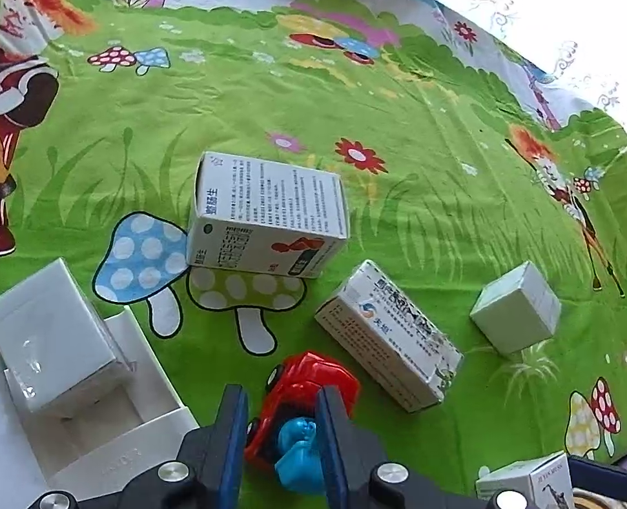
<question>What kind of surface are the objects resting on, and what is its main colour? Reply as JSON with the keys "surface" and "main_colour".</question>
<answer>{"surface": "cartoon-print cloth", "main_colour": "green"}</answer>
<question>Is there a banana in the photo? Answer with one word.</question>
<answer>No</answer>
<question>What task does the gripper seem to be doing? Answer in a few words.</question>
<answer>Picking up a small toy</answer>
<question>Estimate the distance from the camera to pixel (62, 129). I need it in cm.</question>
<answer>Pixel (62, 129) sits about 19.7 cm away.</answer>
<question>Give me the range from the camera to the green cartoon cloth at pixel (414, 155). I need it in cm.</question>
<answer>31.7 cm from the camera.</answer>
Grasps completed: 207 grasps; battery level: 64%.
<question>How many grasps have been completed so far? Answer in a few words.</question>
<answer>207 grasps</answer>
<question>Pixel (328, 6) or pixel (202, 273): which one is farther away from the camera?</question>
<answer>Pixel (328, 6) is deeper.</answer>
